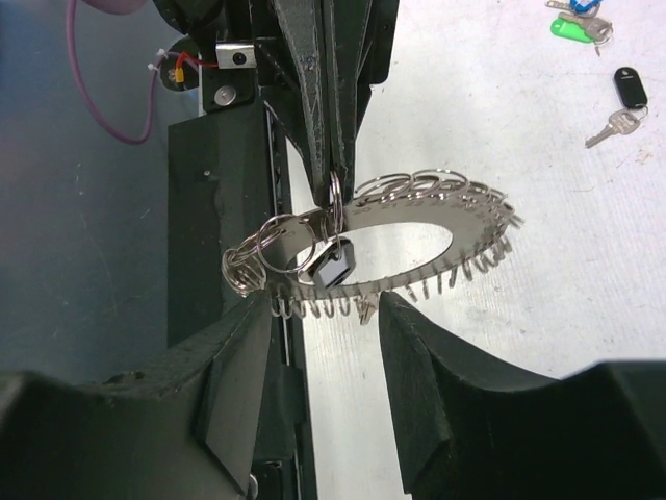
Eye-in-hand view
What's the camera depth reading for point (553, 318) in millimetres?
In this image, the depth of point (553, 318) is roughly 365 mm.

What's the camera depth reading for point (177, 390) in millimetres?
In this image, the depth of point (177, 390) is roughly 63 mm.

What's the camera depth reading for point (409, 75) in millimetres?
In this image, the depth of point (409, 75) is roughly 471 mm.

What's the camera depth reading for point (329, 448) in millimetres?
In this image, the depth of point (329, 448) is roughly 384 mm.

